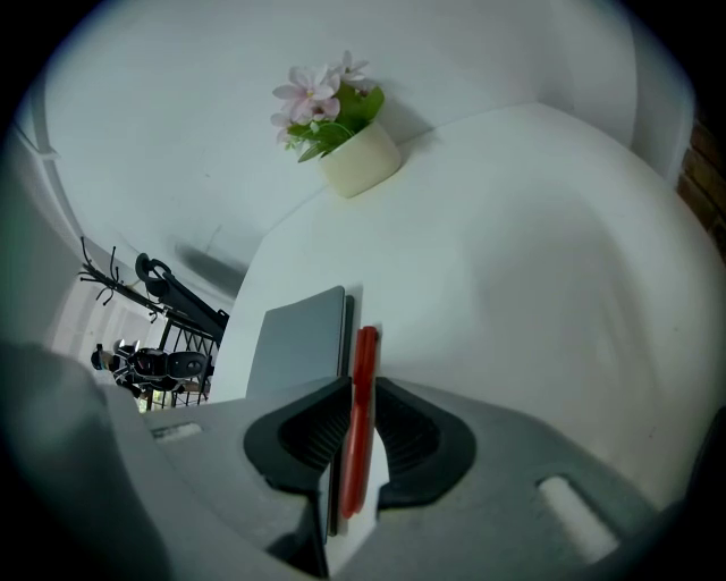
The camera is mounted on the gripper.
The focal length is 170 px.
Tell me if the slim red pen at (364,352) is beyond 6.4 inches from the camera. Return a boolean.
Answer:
False
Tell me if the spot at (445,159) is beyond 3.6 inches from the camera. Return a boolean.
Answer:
True
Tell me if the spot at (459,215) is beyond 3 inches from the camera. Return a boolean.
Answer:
True
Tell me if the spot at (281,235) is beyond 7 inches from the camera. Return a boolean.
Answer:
True
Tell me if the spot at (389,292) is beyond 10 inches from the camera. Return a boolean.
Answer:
False
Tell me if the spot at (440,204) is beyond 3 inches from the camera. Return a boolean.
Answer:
True
